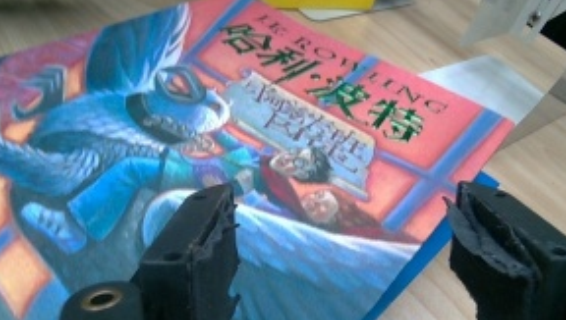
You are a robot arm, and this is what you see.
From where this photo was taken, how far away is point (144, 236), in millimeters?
131 millimeters
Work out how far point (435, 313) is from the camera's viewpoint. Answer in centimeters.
18.6 centimeters
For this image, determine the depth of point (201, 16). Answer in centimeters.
22.1 centimeters
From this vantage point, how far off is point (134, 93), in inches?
6.8 inches
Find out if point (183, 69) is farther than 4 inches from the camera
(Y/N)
Y
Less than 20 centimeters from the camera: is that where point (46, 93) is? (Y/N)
Y
